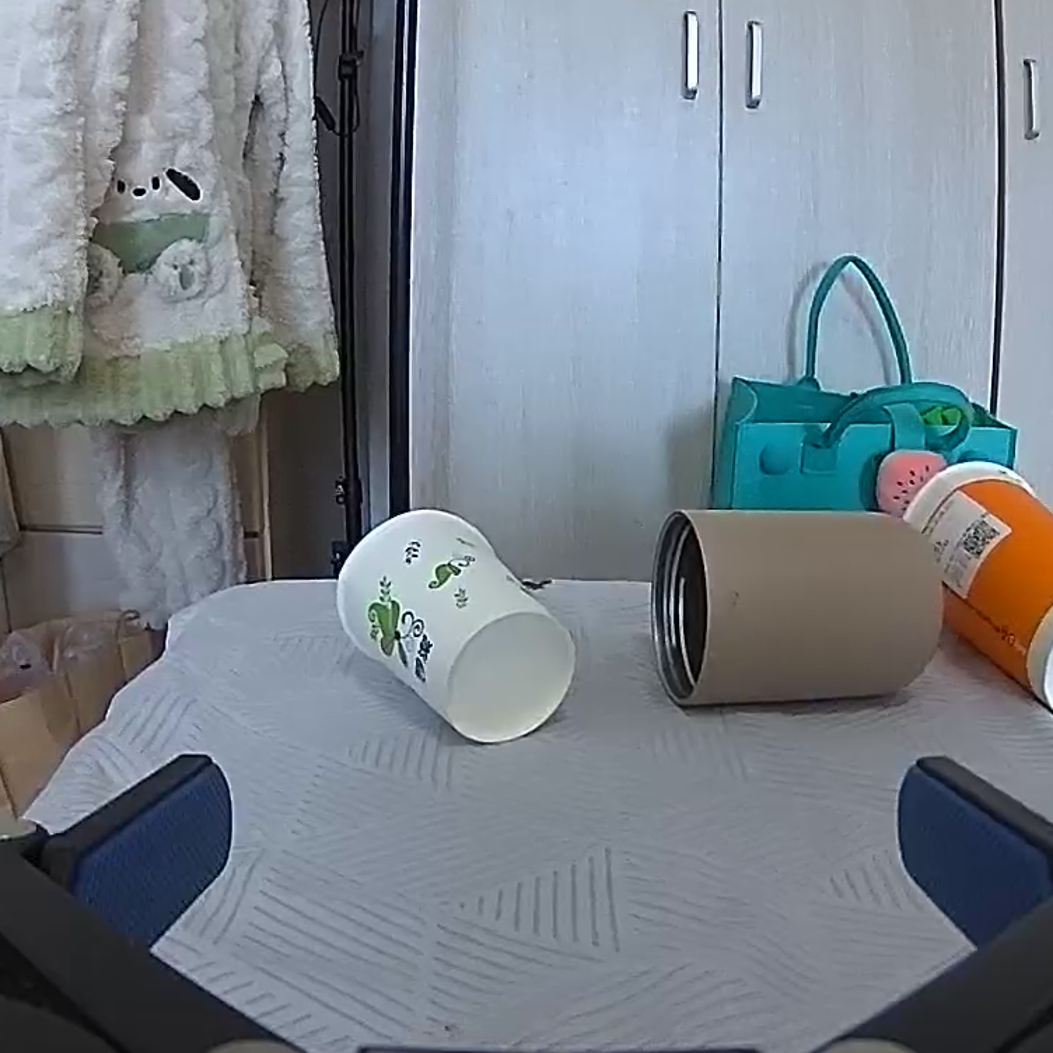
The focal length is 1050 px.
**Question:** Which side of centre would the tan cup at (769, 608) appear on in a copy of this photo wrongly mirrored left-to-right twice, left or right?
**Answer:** right

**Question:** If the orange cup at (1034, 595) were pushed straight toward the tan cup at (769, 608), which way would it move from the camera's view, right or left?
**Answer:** left

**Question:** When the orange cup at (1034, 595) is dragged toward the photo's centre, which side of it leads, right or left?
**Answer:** left

